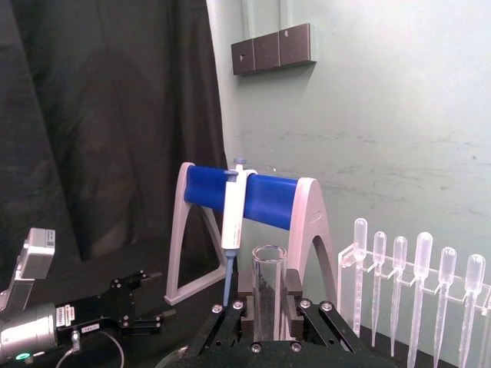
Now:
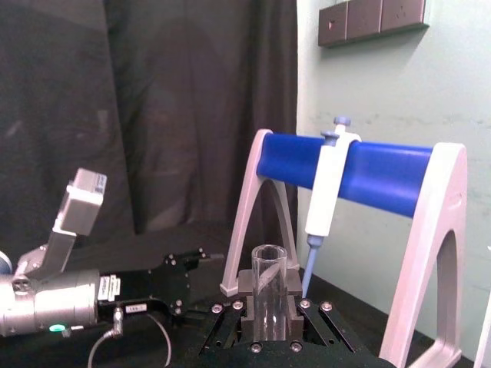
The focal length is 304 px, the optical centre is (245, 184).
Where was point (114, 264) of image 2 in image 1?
[66, 293]
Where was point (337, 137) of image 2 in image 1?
[237, 174]
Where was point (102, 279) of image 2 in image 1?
[58, 309]
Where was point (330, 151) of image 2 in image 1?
[232, 186]
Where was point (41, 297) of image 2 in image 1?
[6, 334]
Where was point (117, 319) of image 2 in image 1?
[75, 339]
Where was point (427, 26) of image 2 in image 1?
[315, 62]
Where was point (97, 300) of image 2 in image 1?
[55, 327]
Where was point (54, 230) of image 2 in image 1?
[15, 278]
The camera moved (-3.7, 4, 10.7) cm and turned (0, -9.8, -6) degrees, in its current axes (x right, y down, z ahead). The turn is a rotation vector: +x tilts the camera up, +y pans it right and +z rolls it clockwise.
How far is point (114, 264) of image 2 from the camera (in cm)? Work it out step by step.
Match in image 1: (66, 293)
Lens distortion: small
Without the rotation = (66, 293) rotated by (0, 9.8, 6) degrees = (121, 269)
Shift in x = 121 − 114 = 7 px, too small to triangulate
Depth by eye ≈ 61.9 cm
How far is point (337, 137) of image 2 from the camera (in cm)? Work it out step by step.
Match in image 1: (237, 174)
Lens distortion: small
Without the rotation = (237, 174) rotated by (0, 9.8, 6) degrees = (290, 176)
Shift in x = 290 − 337 = -47 px
Pixels from centre = 290 − 245 = 45 px
Depth = (focal length × move right − pixels from centre × move ahead) / shift = (304 × (-3.7) − 45 × 10.7) / (-47) = (-1124.8 − 481.5) / (-47) = -1606.3 / (-47) = 34.2 cm
